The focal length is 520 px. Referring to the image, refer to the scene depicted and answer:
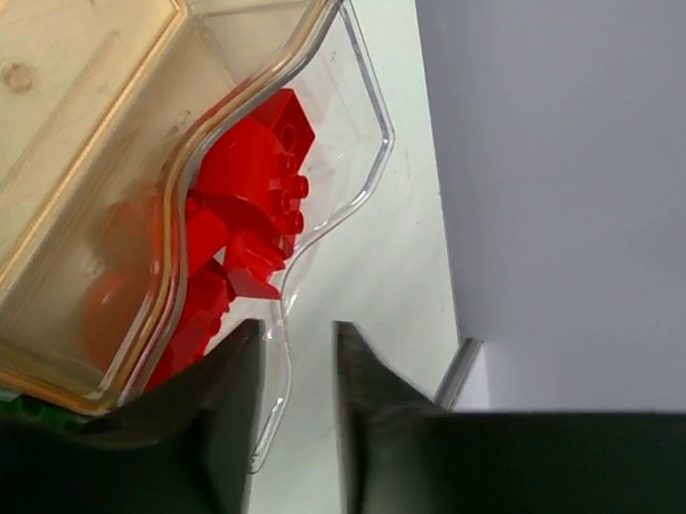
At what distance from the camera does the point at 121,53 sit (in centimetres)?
18.8

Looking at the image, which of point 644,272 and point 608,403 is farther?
point 608,403

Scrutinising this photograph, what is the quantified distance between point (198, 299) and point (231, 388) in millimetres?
91

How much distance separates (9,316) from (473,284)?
518 mm

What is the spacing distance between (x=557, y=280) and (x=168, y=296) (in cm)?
50.1

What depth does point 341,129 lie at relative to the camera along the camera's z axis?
248 mm

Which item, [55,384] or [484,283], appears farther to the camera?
[484,283]

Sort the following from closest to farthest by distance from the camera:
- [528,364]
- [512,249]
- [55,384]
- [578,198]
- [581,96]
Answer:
[55,384] < [581,96] < [578,198] < [512,249] < [528,364]

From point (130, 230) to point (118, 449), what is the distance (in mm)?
169

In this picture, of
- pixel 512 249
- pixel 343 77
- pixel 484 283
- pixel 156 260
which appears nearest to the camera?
pixel 156 260

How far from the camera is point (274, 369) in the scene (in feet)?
0.967

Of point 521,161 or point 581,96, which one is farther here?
point 521,161

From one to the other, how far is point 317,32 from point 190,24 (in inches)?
2.62

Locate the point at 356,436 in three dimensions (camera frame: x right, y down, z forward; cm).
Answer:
(0.2, 2.5, 7.3)

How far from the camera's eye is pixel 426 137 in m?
0.441

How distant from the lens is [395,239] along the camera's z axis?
0.414m

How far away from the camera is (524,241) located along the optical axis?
54.6 cm

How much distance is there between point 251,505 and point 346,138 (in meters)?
0.211

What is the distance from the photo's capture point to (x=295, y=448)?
0.325 meters

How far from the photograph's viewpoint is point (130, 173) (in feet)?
0.646

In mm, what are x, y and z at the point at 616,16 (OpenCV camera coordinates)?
(200, -176, 395)

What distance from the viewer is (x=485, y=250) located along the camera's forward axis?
1.884 feet

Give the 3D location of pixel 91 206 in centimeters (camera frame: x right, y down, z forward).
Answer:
(-9.1, -1.8, 18.4)
